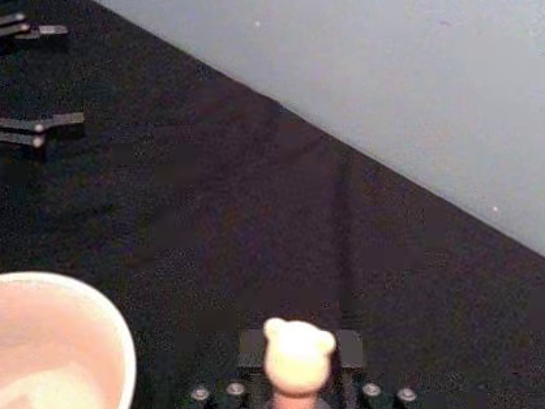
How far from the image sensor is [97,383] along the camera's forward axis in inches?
11.15

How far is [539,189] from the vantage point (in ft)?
1.256

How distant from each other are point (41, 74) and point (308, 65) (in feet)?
1.032

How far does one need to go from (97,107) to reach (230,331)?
31.2 cm

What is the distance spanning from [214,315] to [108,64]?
0.390m

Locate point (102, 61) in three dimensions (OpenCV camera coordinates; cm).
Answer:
(-20.6, -17.3, 61.5)

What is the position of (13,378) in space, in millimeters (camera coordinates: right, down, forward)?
(-146, 98, 292)

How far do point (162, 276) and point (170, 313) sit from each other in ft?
0.106

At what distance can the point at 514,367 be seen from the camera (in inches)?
12.80

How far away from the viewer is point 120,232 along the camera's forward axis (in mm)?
401

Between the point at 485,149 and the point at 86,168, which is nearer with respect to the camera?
the point at 485,149

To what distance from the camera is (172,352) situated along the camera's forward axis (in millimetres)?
328

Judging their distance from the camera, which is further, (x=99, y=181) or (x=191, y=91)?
(x=191, y=91)

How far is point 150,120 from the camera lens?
0.518m

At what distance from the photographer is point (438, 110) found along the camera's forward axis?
417mm

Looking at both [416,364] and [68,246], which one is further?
[68,246]

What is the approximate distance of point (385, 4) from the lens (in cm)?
40.7
